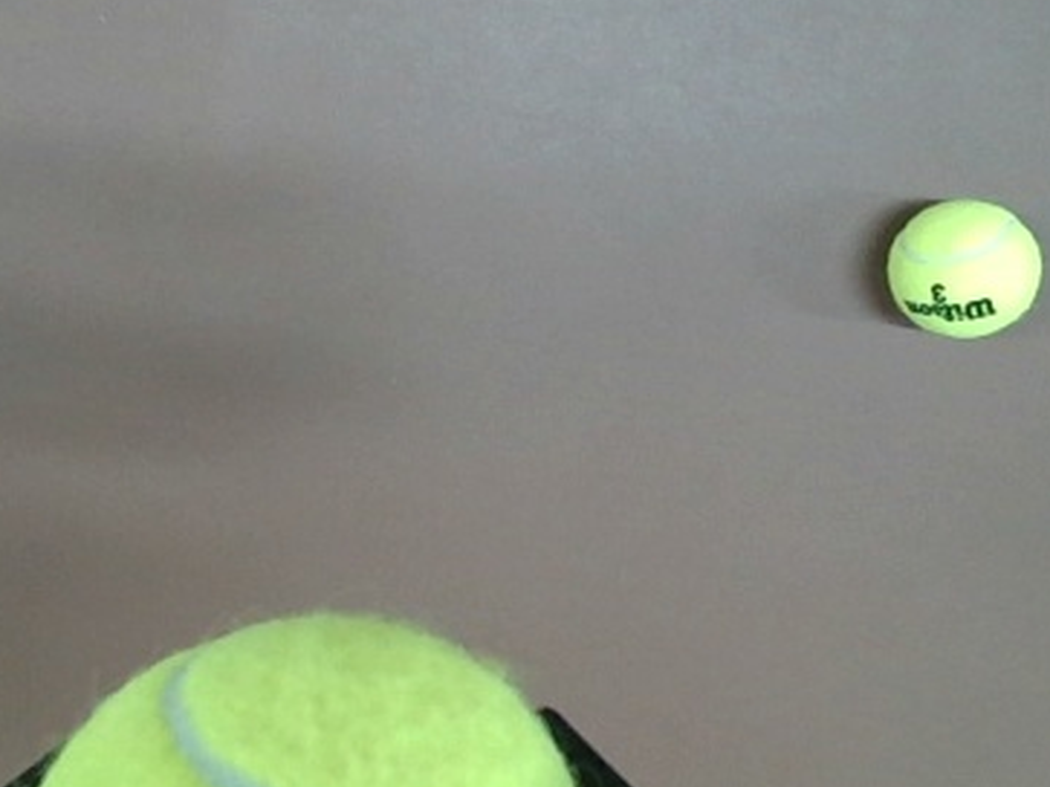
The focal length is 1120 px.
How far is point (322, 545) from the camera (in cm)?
60.9
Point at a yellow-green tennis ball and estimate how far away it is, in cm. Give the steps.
Pixel: (964, 258)
Endpoints: (964, 201), (964, 337)
Size in pixels = 337 − 201 = 136 px
Actual size ≈ 6.6 cm
Depth = focal length × actual size ÷ size in pixels = 1120 × 6.6 ÷ 136 = 54.4 cm
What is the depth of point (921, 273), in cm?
54.1
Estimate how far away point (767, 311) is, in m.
0.584
